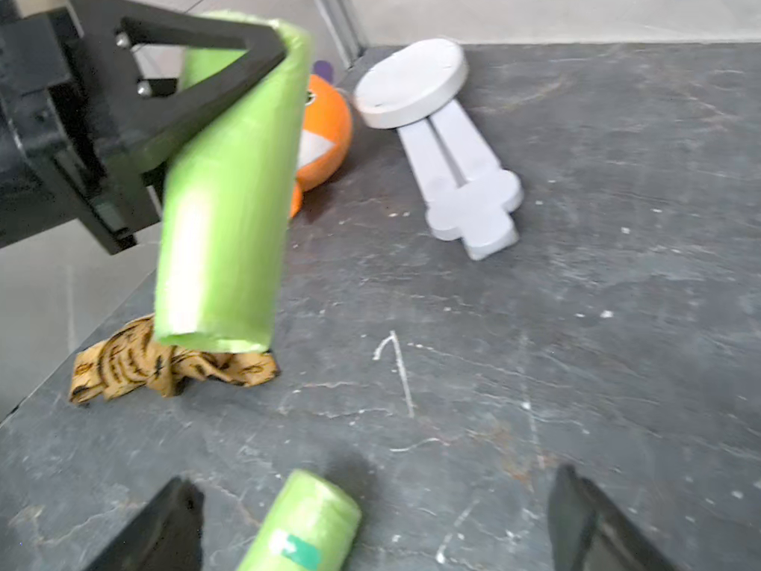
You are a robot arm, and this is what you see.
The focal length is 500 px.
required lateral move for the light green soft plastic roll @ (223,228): left
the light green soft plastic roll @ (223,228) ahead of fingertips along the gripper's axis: 10 cm
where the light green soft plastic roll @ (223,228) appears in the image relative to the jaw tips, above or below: above
